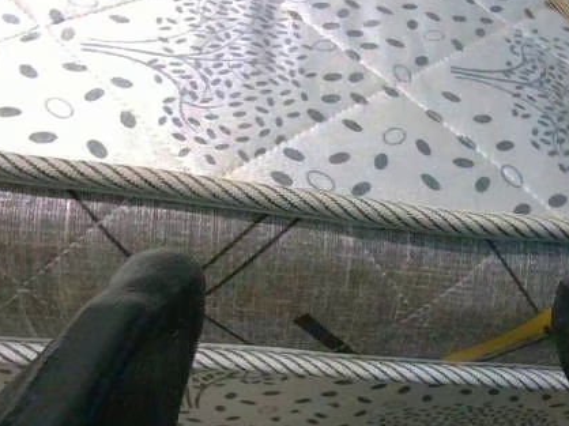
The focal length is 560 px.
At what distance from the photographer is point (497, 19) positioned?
0.299 metres

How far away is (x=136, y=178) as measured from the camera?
199 mm

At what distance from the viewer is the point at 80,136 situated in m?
0.209

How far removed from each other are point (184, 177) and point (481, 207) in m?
0.114

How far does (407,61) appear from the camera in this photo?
262mm

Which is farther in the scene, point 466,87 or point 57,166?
point 466,87

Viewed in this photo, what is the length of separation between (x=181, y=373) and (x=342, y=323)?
0.133 metres

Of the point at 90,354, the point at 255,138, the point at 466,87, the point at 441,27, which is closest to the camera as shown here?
the point at 90,354

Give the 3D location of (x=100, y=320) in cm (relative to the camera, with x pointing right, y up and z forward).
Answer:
(-2.3, -1.4, 7.3)

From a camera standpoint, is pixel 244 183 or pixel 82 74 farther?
pixel 82 74

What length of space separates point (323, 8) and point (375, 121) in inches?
3.20

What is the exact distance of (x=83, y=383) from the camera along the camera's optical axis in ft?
0.206

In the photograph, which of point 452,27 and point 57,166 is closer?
point 57,166

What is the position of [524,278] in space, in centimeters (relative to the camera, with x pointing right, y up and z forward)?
(9.5, -2.6, 20.8)

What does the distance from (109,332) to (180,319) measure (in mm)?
18

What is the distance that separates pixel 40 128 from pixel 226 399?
0.483ft

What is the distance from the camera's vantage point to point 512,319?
0.700 feet

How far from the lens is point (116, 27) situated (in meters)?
0.250

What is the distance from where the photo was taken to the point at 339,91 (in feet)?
0.793

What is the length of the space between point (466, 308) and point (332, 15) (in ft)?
0.520

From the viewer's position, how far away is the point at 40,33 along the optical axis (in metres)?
0.242

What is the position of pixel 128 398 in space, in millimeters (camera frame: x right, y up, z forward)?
(-19, -23, 68)

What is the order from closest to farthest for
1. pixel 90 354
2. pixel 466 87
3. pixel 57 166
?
pixel 90 354 → pixel 57 166 → pixel 466 87
